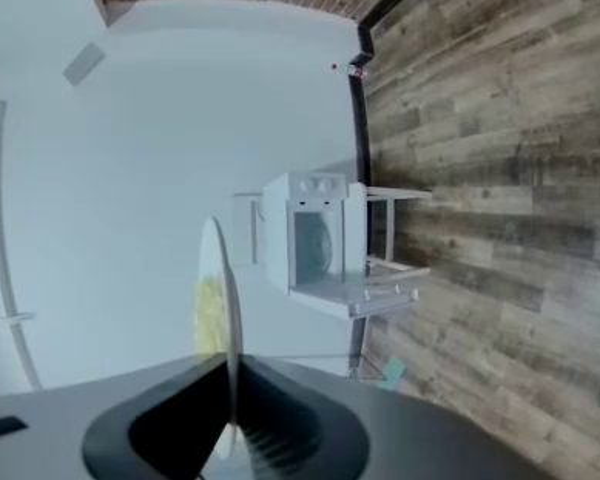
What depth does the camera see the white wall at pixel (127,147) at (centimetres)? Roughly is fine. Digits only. 83
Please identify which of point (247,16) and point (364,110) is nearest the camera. point (247,16)
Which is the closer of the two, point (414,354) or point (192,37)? point (192,37)
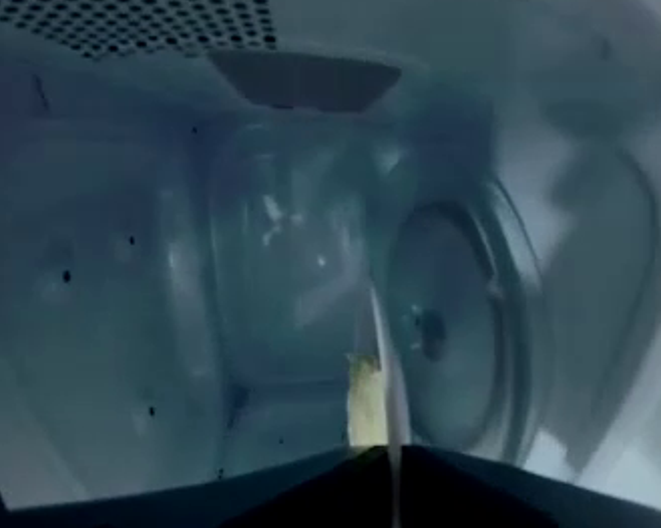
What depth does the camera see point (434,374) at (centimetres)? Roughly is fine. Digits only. 19
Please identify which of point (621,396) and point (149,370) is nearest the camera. point (621,396)
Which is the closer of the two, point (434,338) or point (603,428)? point (603,428)
